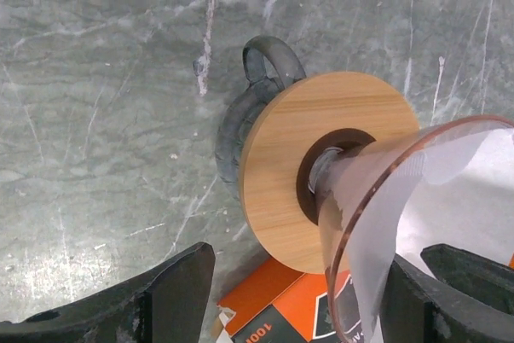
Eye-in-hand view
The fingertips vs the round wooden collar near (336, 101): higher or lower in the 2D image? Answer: Lower.
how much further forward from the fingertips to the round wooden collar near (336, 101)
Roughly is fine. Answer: 9 centimetres.
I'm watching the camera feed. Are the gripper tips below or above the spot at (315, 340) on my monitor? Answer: Above.
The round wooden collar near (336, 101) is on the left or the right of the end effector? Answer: Right.
